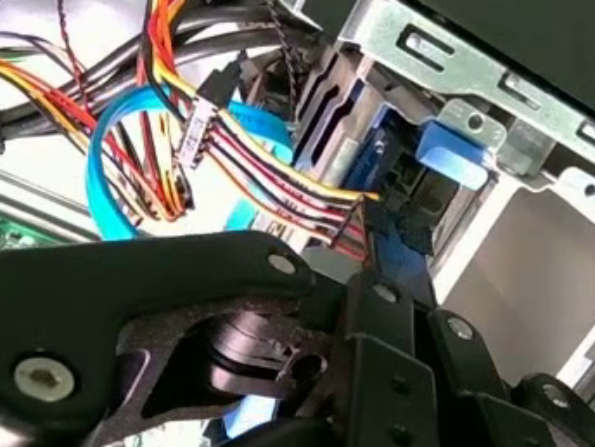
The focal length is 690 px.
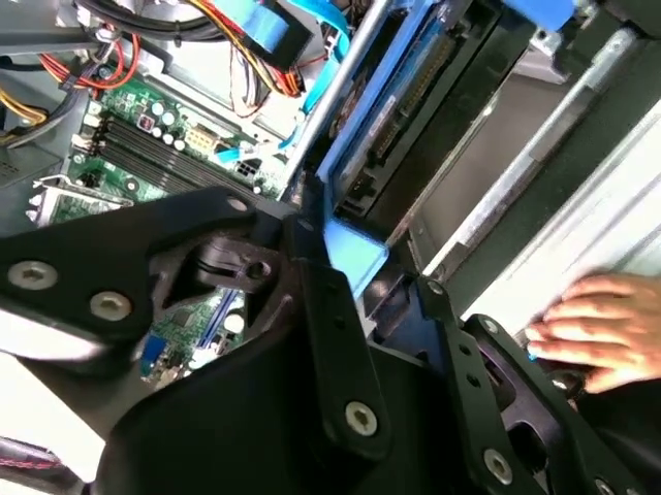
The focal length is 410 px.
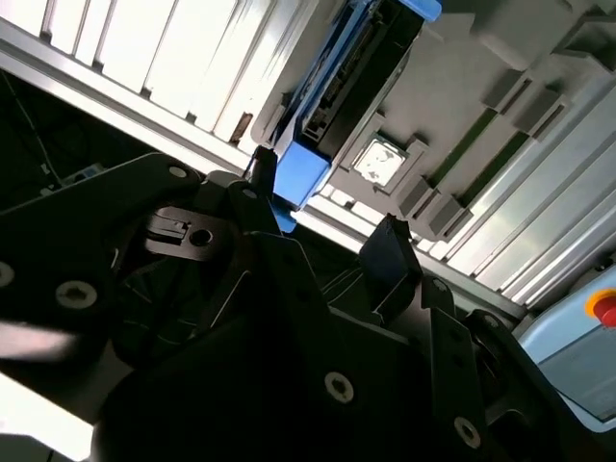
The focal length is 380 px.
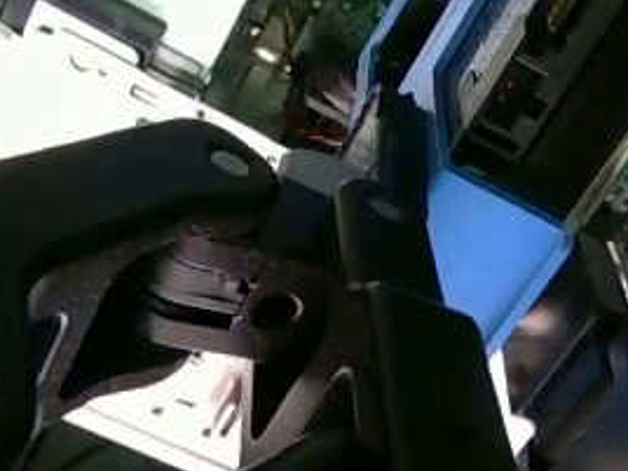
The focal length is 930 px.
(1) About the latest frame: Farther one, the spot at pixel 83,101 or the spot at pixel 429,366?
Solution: The spot at pixel 83,101
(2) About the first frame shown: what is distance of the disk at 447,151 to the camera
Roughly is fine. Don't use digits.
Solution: Sixteen centimetres
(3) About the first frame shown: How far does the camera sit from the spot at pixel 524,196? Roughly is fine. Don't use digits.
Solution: Twenty-eight centimetres
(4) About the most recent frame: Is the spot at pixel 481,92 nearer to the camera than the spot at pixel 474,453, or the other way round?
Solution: The spot at pixel 474,453
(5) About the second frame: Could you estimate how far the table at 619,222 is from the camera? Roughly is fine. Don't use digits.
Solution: Thirty-six centimetres
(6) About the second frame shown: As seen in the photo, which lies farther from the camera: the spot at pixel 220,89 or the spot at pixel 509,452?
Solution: The spot at pixel 220,89
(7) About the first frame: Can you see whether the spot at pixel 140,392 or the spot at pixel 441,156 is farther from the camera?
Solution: The spot at pixel 441,156
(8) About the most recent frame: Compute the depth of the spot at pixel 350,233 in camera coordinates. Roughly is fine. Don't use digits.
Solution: Eleven centimetres
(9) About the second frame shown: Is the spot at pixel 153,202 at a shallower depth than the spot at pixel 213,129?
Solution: Yes
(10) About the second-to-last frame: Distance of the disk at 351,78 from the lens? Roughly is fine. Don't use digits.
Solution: Sixteen centimetres
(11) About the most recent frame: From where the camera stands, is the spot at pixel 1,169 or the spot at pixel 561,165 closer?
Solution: The spot at pixel 1,169
